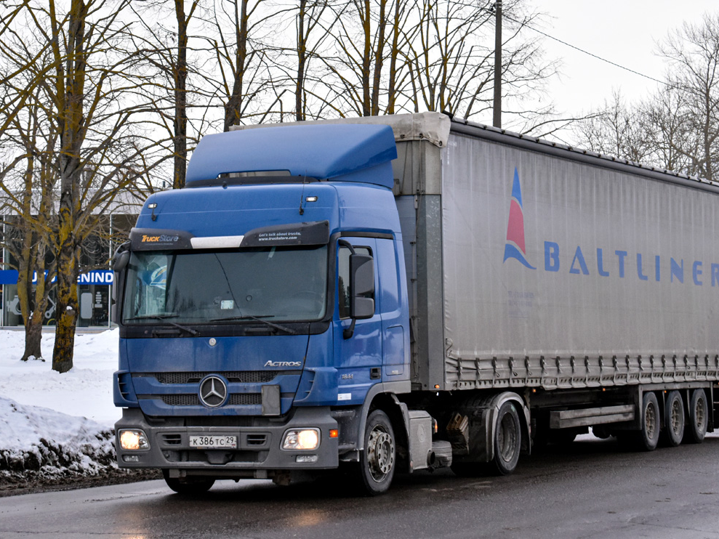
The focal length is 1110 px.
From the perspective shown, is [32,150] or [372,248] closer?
[372,248]

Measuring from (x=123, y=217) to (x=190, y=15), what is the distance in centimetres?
1912

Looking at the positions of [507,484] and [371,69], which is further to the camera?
[371,69]

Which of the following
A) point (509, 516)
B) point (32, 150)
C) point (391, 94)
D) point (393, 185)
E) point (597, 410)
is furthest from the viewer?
point (391, 94)

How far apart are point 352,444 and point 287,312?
51.3 inches

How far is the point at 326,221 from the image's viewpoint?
31.8 feet

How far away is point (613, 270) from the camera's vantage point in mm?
14613

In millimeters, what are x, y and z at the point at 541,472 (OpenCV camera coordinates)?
(2095, 2333, 12650)

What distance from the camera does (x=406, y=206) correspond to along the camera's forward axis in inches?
436

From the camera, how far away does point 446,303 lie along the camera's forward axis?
11.1 metres

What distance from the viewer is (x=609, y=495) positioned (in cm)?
1049

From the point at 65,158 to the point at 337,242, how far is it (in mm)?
13997

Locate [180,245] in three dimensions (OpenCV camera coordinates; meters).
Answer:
(-1.59, -0.21, 9.88)

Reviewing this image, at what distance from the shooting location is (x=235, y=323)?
9598 mm

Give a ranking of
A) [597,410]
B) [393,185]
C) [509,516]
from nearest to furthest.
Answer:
1. [509,516]
2. [393,185]
3. [597,410]

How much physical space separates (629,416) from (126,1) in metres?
11.1

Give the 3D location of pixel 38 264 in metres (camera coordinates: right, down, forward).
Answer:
(-9.62, -0.16, 33.36)

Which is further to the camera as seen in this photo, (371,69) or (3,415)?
(371,69)

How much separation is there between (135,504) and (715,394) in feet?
36.6

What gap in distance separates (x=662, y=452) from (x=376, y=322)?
6.94 m

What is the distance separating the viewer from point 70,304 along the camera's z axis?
23697 mm

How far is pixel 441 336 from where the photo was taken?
1102cm

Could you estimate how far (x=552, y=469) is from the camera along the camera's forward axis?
12997 mm
